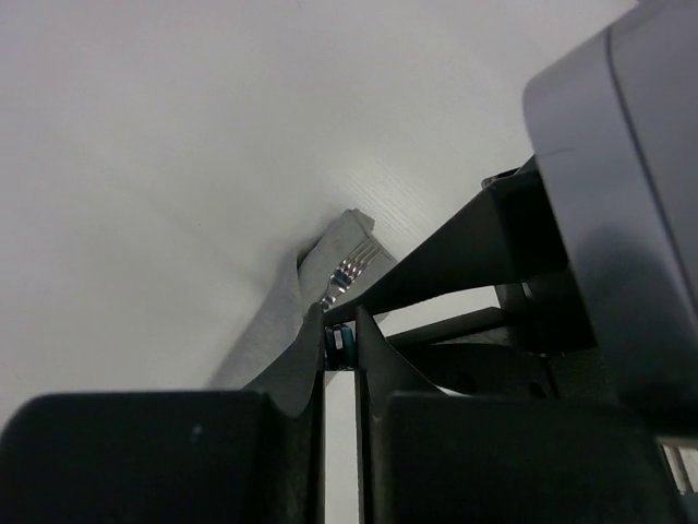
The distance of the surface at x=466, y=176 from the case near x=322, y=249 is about 0.198 meters.
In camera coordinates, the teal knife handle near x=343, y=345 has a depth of 0.125 meters.
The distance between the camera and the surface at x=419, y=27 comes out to 0.493 meters.
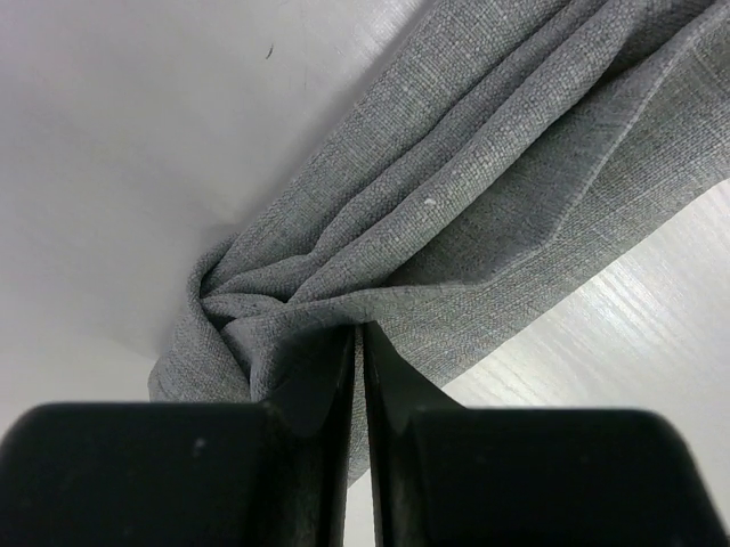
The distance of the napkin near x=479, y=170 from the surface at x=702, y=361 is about 0.149 meters.
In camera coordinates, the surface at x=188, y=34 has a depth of 0.108 meters.
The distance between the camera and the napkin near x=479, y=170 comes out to 0.113 meters.
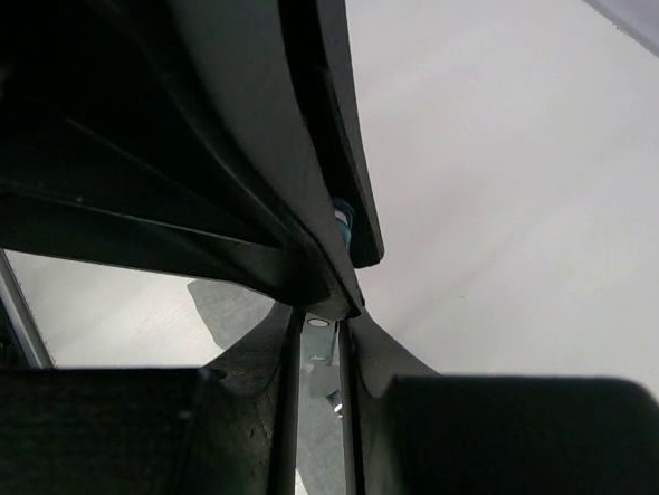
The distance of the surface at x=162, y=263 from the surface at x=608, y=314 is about 0.417 meters.
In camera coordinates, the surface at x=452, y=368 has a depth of 0.386 meters.
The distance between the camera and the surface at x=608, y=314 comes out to 0.388 meters.
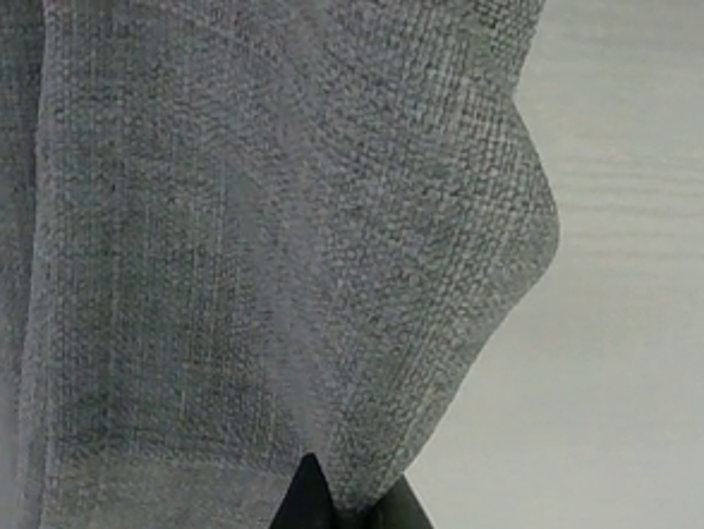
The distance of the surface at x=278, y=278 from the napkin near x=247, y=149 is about 0.020 meters.
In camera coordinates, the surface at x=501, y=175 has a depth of 0.117 meters.
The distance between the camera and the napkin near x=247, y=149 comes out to 0.145 meters.
